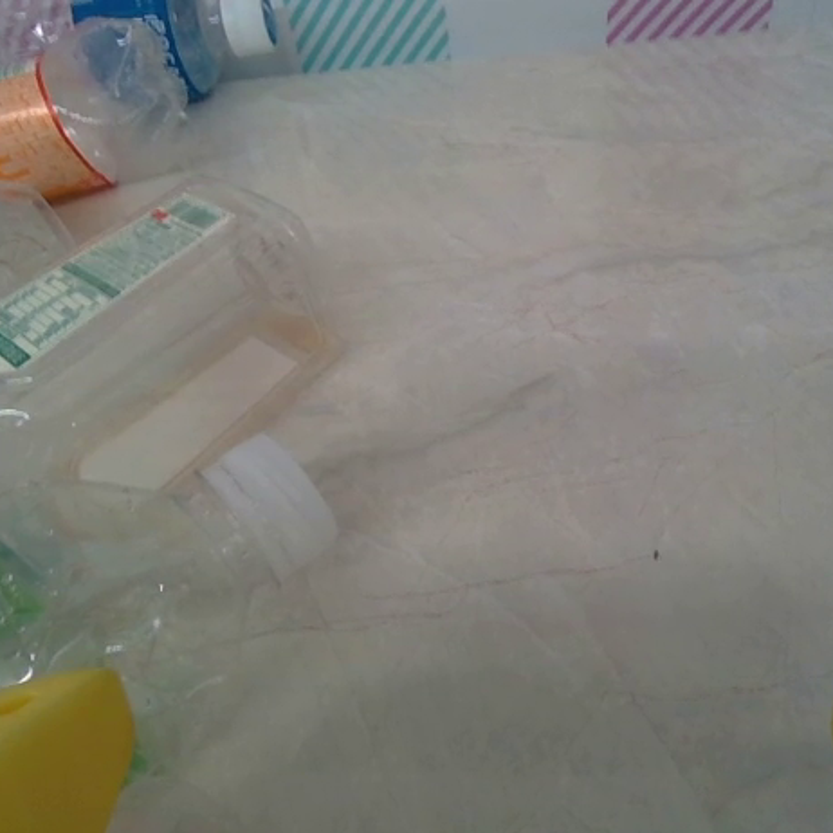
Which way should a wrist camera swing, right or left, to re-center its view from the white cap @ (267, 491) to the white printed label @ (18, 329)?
Left
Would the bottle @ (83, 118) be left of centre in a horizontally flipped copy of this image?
No
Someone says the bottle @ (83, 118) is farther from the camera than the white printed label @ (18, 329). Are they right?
Yes
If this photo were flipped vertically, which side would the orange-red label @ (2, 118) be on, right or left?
Left
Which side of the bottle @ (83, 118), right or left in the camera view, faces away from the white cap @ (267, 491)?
Left
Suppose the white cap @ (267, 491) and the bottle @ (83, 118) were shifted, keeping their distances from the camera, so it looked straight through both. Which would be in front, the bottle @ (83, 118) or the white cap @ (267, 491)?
The white cap
